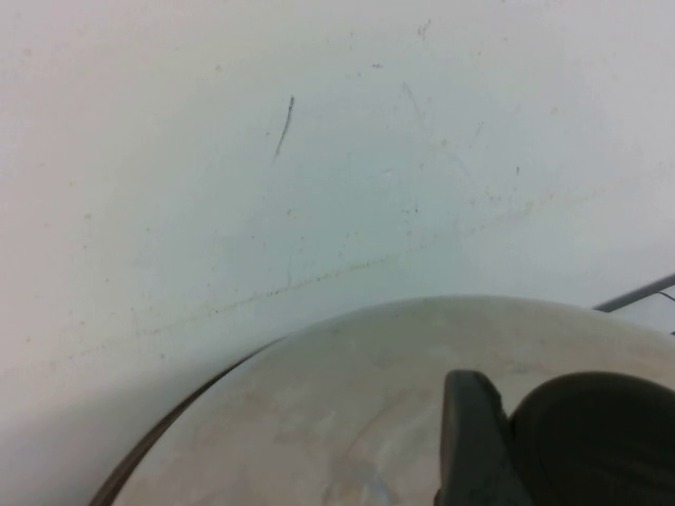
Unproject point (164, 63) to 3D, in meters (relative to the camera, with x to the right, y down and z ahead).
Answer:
(-0.059, -0.069, 0.225)

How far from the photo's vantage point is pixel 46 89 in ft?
0.695

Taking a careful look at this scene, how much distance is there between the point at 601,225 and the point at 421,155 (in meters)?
0.171

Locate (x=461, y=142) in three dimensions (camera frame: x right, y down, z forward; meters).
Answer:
(0.063, -0.058, 0.314)

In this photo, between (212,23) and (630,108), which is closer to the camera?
(212,23)

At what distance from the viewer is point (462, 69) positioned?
287mm

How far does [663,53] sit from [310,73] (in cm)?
20.8

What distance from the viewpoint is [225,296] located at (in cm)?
30.1

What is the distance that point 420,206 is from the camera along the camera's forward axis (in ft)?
1.074

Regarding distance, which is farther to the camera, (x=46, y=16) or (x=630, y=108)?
(x=630, y=108)

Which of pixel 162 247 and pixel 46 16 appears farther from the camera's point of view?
pixel 162 247

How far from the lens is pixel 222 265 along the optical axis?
0.946 ft

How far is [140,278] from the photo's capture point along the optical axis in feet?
0.897

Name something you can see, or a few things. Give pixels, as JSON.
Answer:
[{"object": "black knob", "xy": [591, 439]}]

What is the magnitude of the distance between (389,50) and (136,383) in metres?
0.194

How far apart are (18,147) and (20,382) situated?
115 millimetres

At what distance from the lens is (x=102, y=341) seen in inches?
11.28

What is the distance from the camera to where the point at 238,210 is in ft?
0.903
